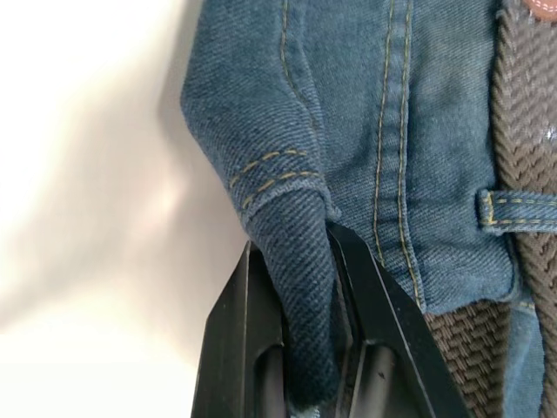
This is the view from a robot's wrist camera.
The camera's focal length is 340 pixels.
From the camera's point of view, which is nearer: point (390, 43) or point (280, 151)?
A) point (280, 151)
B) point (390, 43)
A
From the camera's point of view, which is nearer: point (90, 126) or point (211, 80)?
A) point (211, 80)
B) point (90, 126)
A
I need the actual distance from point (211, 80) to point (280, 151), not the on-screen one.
3.3 cm
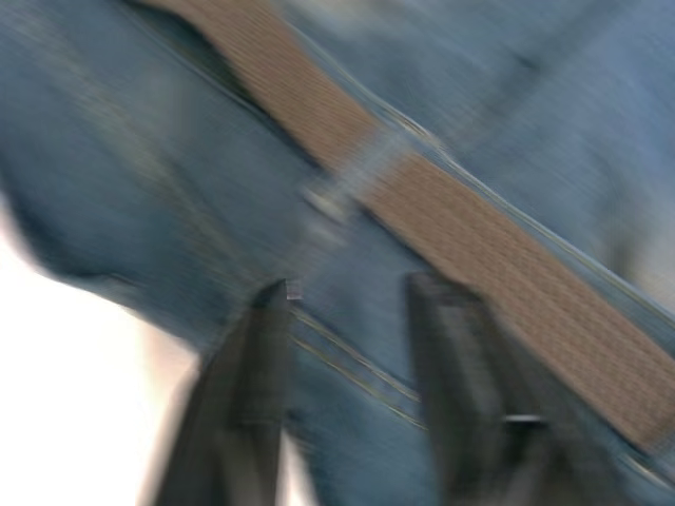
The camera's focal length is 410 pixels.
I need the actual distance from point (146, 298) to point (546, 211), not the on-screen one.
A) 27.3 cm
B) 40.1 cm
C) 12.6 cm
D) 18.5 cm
C
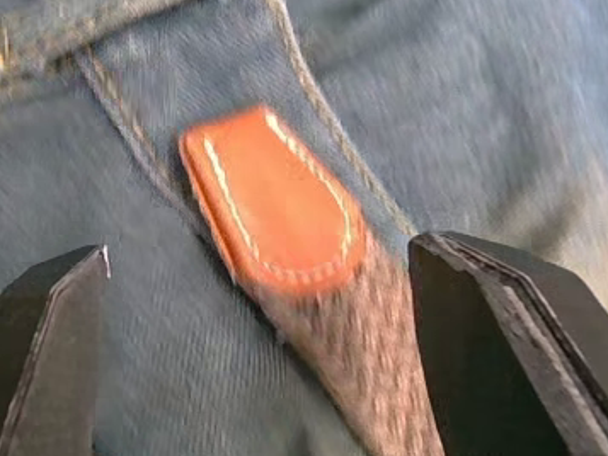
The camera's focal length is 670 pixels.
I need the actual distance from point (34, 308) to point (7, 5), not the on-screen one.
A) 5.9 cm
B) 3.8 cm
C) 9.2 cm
C
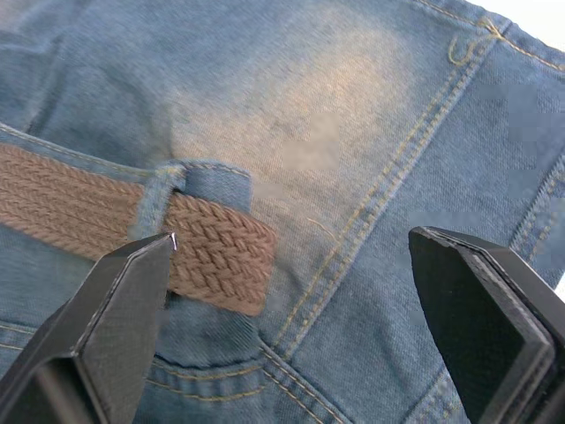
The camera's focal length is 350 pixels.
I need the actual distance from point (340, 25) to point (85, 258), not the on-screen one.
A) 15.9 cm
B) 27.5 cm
A
